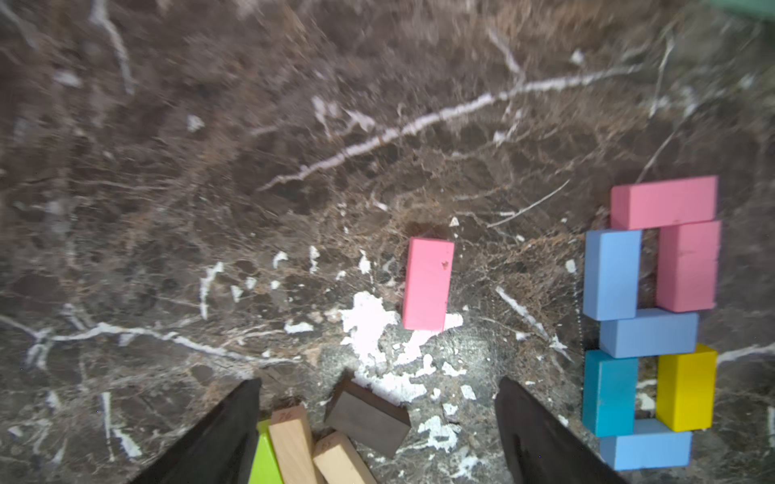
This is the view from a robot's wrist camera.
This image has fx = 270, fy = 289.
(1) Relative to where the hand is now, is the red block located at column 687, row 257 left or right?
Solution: Confirmed: right.
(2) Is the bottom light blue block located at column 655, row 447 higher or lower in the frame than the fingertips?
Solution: The bottom light blue block located at column 655, row 447 is lower in the frame.
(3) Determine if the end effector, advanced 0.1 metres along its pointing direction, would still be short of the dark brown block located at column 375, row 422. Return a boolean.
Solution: False
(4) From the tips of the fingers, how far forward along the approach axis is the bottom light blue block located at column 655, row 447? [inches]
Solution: The bottom light blue block located at column 655, row 447 is 2.3 inches ahead.
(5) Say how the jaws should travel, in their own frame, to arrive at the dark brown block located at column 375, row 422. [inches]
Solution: Measured from the fingertips in the gripper's frame, the dark brown block located at column 375, row 422 lies 0.1 inches to the left, 4.5 inches down and 2.4 inches forward.
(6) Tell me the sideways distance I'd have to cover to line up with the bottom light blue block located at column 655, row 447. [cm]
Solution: Looks like 21.6 centimetres to the right.
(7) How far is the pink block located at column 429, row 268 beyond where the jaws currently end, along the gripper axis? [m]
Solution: Around 0.096 metres forward.
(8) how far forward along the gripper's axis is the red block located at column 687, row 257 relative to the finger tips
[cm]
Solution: I'd say 10.3 centimetres.
